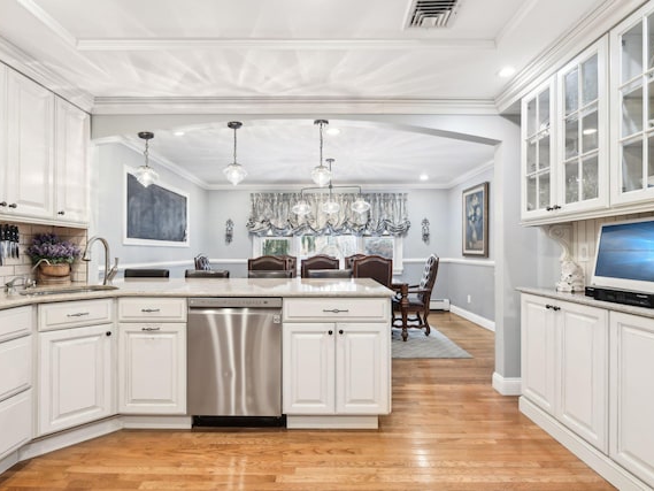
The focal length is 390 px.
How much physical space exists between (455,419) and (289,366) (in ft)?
4.03

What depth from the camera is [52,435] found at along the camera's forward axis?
222cm

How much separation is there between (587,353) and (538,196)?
1.11 metres

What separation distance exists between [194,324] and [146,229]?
2.66 meters

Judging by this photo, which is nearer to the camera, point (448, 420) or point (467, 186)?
point (448, 420)

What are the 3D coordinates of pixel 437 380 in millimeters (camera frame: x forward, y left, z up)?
(3494, -988, -1208)

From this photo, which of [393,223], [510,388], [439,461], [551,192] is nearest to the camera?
[439,461]

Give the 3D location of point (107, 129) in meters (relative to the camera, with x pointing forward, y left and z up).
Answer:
(3.14, 1.80, 0.95)

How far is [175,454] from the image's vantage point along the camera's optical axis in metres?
2.20

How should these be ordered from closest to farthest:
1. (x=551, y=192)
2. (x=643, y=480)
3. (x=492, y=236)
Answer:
(x=643, y=480)
(x=551, y=192)
(x=492, y=236)

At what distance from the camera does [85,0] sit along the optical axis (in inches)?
77.9

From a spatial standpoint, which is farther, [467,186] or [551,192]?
[467,186]

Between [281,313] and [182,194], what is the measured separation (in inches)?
164

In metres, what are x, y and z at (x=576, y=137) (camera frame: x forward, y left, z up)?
(2.34, -1.48, 0.64)

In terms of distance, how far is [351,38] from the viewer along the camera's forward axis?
2349mm

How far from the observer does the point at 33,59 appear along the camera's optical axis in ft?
8.02

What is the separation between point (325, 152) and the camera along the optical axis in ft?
16.5

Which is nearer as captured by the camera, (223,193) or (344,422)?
(344,422)

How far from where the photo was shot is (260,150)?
4.89 meters

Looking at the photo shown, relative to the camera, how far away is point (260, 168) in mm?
5937

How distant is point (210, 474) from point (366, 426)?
3.29 ft

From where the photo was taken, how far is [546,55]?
2501 millimetres

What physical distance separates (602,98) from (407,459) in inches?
87.2
